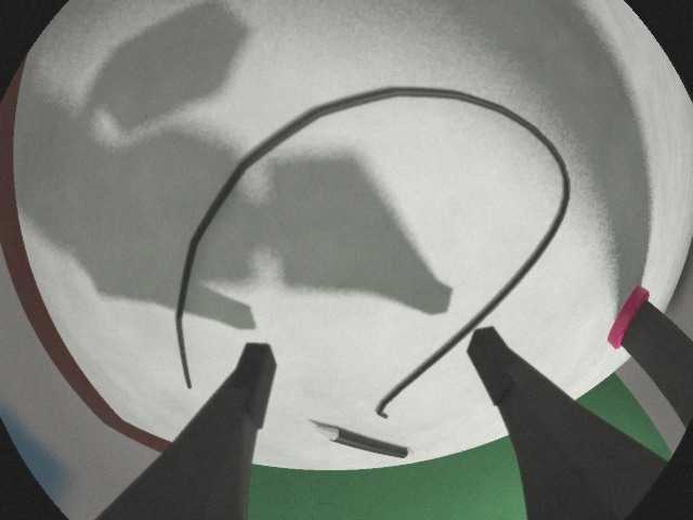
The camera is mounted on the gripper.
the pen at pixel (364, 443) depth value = 14 centimetres.
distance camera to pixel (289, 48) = 5 centimetres.
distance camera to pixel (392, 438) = 15 centimetres.
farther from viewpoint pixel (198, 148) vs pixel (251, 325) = Pixel (251, 325).
